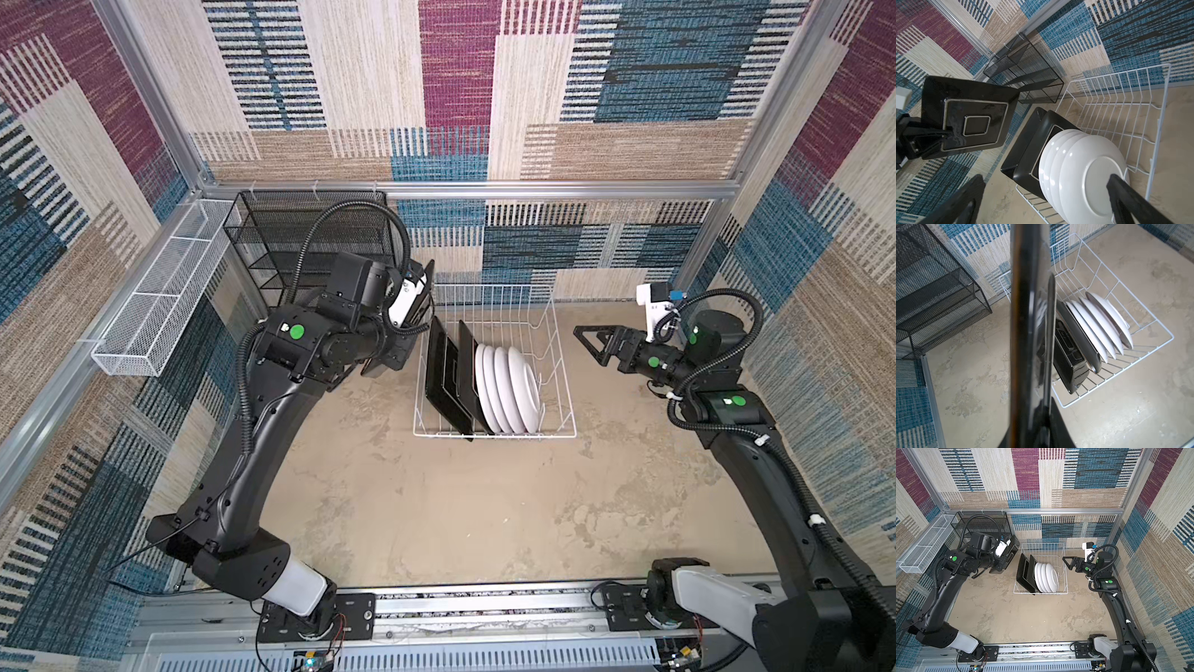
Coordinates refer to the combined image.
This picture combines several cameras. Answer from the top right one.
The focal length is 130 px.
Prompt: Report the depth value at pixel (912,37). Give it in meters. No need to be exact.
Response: 0.60 m

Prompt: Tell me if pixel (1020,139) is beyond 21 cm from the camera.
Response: yes

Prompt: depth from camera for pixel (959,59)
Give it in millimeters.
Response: 728 mm

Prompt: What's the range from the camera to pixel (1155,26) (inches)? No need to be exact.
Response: 13 in

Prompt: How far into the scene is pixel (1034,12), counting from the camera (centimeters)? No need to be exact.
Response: 46 cm

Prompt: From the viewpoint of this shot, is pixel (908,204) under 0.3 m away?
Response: no

